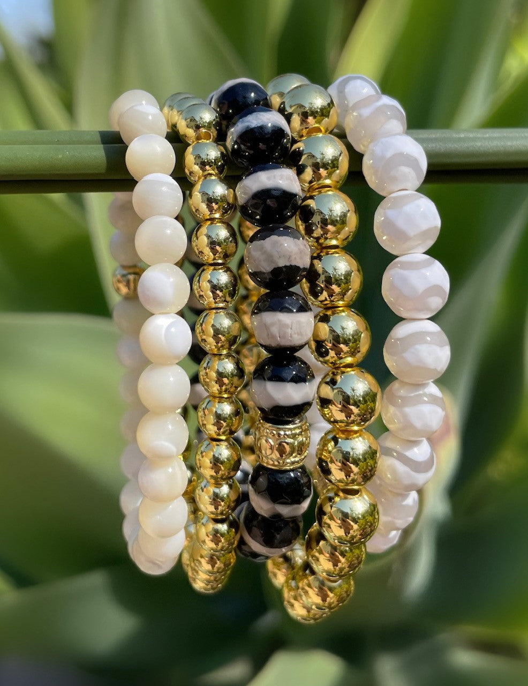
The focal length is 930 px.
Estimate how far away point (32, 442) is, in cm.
17.1
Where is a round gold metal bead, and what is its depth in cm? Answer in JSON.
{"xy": [348, 399], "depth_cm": 14.1}
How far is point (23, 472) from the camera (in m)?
0.18
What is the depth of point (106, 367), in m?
0.18
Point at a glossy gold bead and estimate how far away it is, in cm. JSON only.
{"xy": [332, 556], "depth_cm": 14.6}
